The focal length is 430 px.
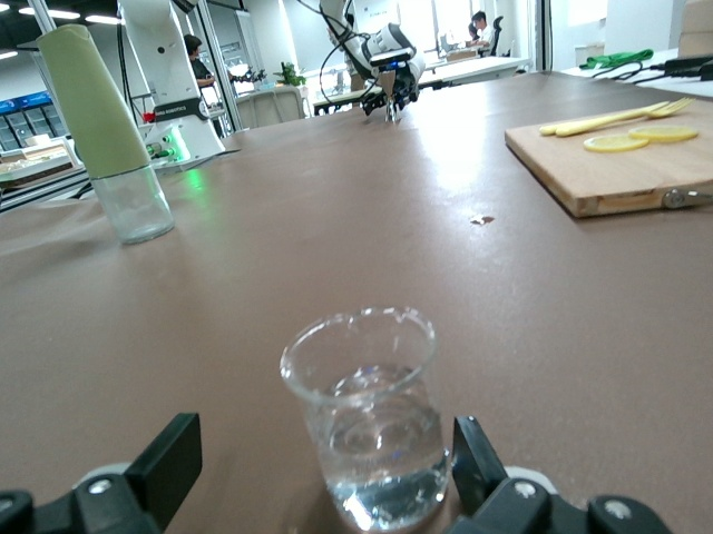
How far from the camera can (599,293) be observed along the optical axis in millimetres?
238

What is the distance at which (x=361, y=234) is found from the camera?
15.57 inches

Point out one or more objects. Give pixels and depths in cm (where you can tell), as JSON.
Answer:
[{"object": "small clear glass cup", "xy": [373, 427]}, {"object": "tall olive-green bottle", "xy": [106, 134], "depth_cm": 47.2}]

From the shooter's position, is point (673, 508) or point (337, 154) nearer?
point (673, 508)

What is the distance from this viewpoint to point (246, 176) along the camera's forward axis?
2.576ft

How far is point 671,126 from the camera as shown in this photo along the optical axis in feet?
1.455

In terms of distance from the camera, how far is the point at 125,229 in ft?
1.700

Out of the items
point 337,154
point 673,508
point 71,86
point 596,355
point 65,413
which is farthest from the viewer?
point 337,154

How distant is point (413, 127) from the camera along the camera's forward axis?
917mm

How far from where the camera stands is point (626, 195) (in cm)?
31.5

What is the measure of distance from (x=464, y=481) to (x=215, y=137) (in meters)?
1.091

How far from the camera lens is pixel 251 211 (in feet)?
1.809

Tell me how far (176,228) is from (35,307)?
19.2 centimetres

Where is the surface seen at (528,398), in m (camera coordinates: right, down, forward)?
(0.070, 0.054, 0.179)

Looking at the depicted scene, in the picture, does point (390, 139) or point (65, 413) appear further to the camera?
point (390, 139)

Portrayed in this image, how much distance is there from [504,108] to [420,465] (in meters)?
0.919

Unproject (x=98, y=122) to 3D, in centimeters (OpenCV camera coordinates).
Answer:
(-28.4, -15.9, 46.5)

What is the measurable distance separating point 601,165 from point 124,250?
514 mm
